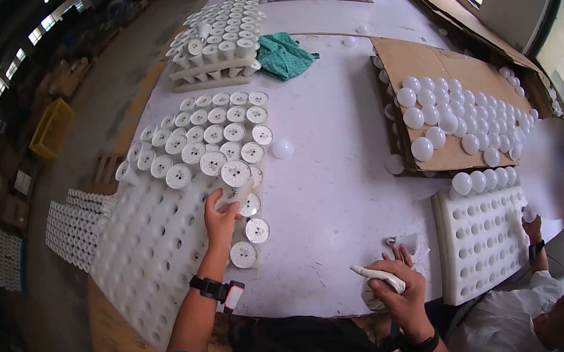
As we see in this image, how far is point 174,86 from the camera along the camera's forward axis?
872mm

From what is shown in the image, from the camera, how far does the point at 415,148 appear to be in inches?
19.93

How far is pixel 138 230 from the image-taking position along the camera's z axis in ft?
1.66

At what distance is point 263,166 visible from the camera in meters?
0.70

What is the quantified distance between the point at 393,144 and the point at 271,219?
1.549ft

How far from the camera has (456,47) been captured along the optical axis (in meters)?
0.94

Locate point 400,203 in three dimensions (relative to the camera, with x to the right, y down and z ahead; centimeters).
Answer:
(36.7, 9.0, 60.6)

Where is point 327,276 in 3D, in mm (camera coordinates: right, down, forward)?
(126, 278, 549)

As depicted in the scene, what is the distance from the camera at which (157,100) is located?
87.0cm

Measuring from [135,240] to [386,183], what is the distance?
0.77 meters

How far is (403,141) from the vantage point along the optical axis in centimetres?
59.8

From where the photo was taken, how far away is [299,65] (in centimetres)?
82.7

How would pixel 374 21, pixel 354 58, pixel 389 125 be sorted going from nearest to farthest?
pixel 389 125 → pixel 354 58 → pixel 374 21

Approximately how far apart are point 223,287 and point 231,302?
3.5cm

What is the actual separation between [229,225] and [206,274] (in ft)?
0.36

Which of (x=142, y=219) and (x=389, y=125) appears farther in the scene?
(x=389, y=125)

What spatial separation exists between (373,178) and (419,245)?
0.872 ft

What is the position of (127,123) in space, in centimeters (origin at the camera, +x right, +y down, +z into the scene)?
(-159.4, -51.8, 179.9)

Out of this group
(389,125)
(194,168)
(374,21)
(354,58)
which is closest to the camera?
(194,168)

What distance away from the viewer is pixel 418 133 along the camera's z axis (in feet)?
1.74

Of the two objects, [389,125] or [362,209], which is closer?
[362,209]

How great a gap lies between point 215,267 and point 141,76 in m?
2.71

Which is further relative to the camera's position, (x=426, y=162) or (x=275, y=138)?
(x=275, y=138)
